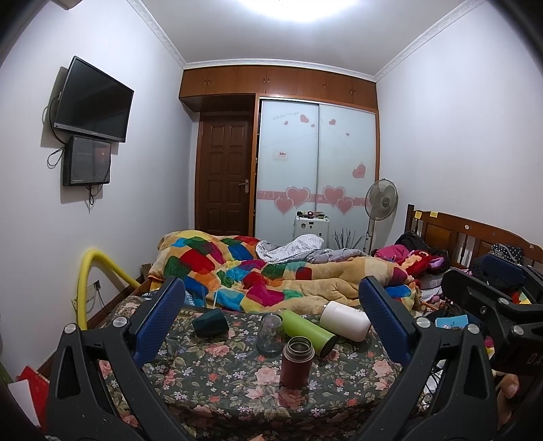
direct distance the spot at x=100, y=286–the dark green cup at pixel x=210, y=323	1279 millimeters
the dark green cup at pixel x=210, y=323 camera range	472 millimeters
nearer to lens (the maroon flask at pixel x=296, y=361 / the lime-green tumbler at pixel x=307, y=327)	The maroon flask
the white tumbler at pixel x=345, y=321 camera depth	471 millimeters
the flowered counter at pixel x=217, y=380 z distance from camera	342 millimeters
